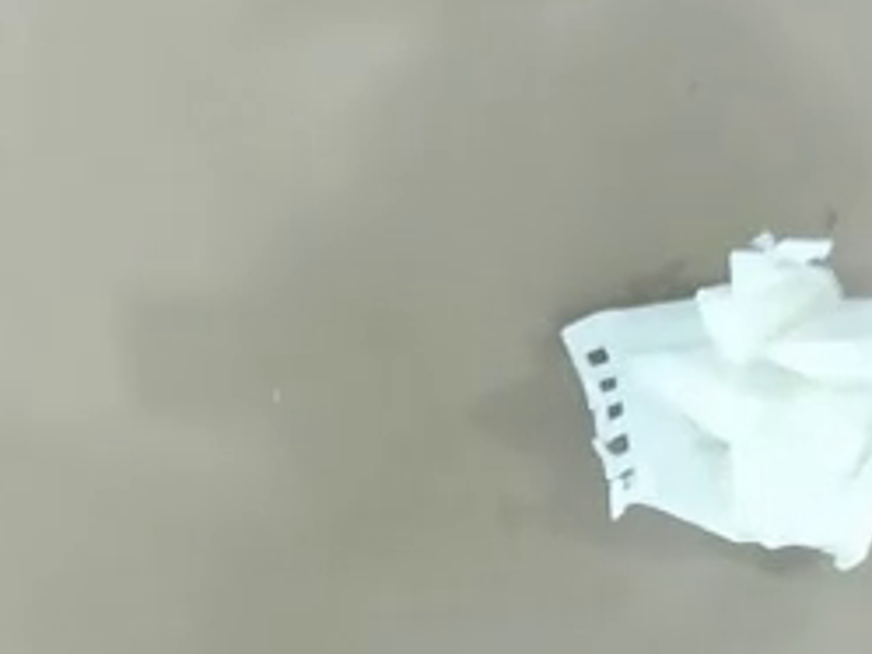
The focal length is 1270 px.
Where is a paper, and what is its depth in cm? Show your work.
Pixel: (751, 417)
Edge pixels: (705, 529), (771, 239)
Apparent span = √((771 − 705)² + (529 − 239)²) = 297 px
True span ≈ 6.6 cm
Depth = focal length × true span ÷ apparent span = 1270 × 6.6 ÷ 297 = 28.2 cm
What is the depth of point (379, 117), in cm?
26.5
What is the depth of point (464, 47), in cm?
26.2
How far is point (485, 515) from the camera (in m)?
0.297
